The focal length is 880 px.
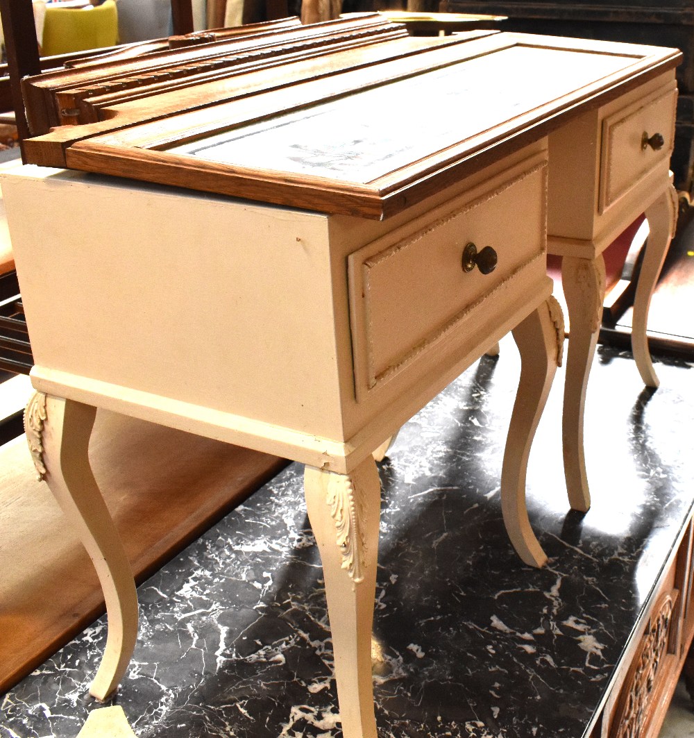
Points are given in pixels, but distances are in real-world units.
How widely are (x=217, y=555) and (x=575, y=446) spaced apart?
63 cm

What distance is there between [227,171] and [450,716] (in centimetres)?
77

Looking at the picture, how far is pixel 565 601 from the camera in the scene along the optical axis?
1355mm

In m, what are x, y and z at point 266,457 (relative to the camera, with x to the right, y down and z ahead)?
(-0.16, 0.17, 1.70)

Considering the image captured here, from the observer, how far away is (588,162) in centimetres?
133

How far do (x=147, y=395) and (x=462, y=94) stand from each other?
1.79 feet

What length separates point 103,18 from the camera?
3320 mm

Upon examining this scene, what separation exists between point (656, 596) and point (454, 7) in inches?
83.5

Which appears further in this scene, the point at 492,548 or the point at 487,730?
the point at 492,548

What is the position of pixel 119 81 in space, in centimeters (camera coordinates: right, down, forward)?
(-28, -35, 107)

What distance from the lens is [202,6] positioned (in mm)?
3008

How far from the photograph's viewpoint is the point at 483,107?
104 centimetres

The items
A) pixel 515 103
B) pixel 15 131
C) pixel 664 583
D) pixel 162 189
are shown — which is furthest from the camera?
pixel 15 131

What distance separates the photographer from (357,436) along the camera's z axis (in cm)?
86

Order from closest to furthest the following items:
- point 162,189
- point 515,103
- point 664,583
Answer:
1. point 162,189
2. point 515,103
3. point 664,583

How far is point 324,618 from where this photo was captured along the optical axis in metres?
1.34

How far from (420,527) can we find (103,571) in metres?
0.59

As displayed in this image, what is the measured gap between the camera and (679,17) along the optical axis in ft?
8.25

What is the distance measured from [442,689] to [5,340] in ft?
3.06

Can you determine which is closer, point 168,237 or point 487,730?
point 168,237

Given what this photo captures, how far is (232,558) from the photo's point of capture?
4.80 feet

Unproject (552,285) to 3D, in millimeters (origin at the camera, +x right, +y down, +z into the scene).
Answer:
(291, -118, 1249)

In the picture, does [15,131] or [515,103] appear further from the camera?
[15,131]
